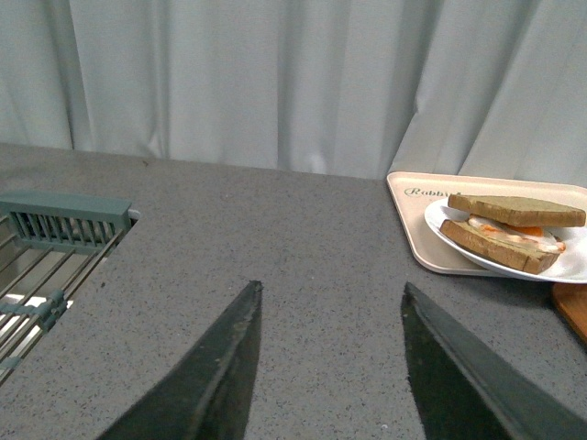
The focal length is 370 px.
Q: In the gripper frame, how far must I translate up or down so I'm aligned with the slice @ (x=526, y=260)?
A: Down by 16.9 centimetres.
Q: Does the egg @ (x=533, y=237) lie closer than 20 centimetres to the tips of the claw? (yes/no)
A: No.
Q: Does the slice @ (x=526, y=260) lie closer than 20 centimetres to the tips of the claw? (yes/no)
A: No.
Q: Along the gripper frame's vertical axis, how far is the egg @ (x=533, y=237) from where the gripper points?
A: Down by 16.9 centimetres.
